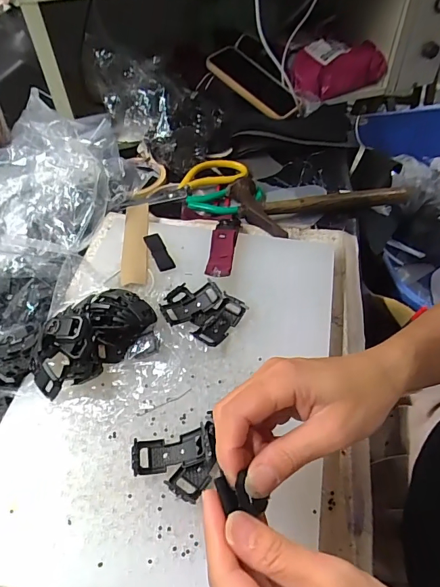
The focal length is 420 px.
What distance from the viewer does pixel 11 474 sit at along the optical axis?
31.6cm

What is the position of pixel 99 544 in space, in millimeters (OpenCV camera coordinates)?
(-82, 170, 284)

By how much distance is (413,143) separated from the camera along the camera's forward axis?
0.917 metres

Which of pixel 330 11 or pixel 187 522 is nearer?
pixel 187 522

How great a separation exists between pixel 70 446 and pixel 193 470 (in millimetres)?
99

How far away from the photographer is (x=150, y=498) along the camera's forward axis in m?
0.302

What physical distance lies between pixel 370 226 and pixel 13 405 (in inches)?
18.79

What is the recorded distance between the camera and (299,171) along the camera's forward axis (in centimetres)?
63.2

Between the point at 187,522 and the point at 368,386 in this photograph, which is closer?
the point at 368,386

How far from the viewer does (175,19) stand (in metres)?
0.643

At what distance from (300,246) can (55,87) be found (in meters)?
0.421

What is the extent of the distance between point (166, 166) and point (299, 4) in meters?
0.380

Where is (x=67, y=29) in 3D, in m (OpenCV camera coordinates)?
(-0.199, -0.343, 0.544)

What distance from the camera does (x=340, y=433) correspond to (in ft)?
0.756

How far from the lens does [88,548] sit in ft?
0.928

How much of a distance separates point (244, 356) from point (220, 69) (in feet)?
1.705

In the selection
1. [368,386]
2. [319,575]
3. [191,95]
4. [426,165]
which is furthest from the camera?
[426,165]

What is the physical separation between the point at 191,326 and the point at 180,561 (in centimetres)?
18.5

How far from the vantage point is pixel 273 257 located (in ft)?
1.515

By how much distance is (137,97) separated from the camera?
615 mm

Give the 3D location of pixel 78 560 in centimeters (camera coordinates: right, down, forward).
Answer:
(-9.5, 17.8, 27.9)

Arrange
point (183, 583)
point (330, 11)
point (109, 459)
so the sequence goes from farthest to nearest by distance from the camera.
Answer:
point (330, 11)
point (109, 459)
point (183, 583)

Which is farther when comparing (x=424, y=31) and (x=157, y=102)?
(x=424, y=31)
